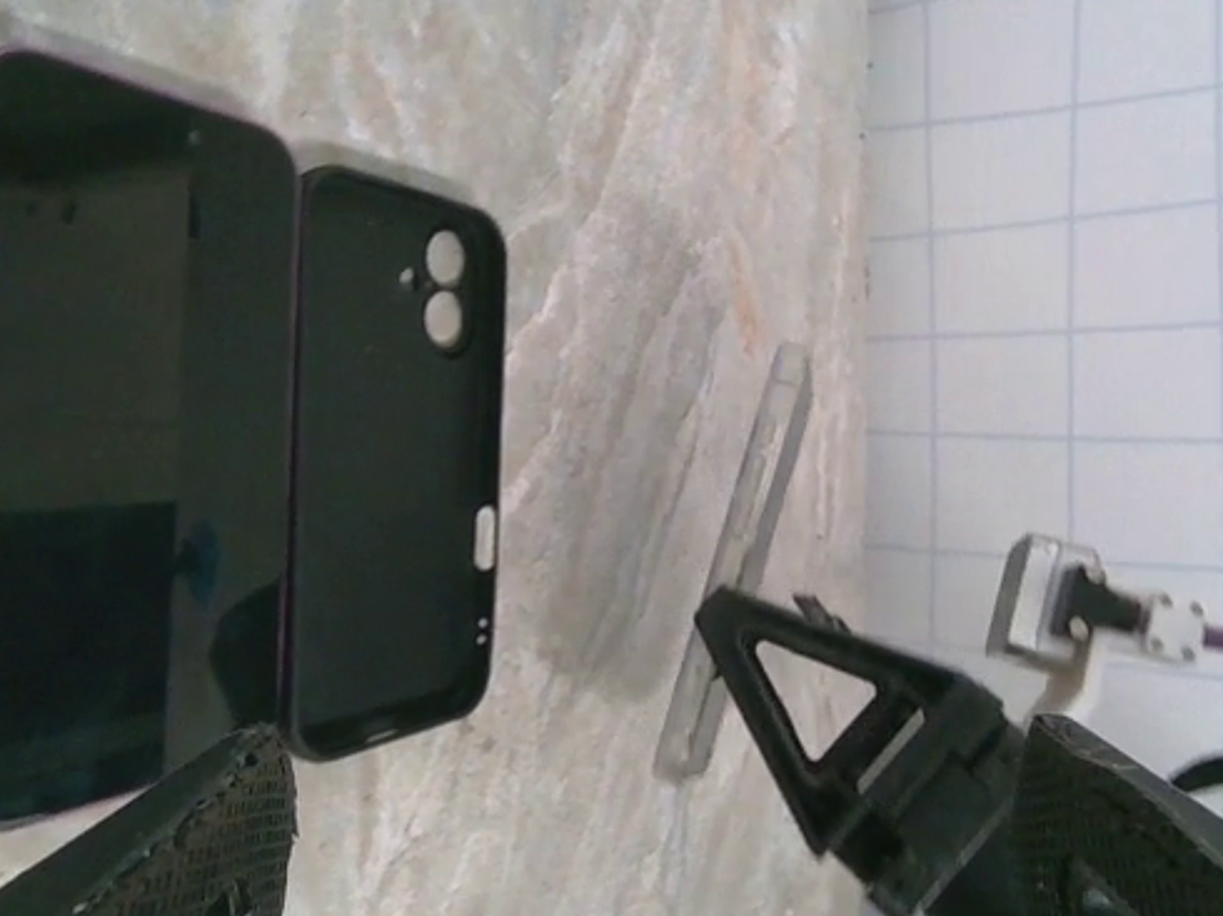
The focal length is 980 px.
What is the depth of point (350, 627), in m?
0.256
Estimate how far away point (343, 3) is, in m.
0.258
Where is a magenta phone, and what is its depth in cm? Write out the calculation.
Pixel: (121, 275)
Endpoints: (100, 797), (128, 84)
Apparent span = √((128 − 100)² + (797 − 84)²) = 714 px
Real span ≈ 14.5 cm
Depth = focal length × real span / apparent span = 980 × 14.5 / 714 = 19.9 cm
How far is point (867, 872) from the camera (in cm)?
27.0
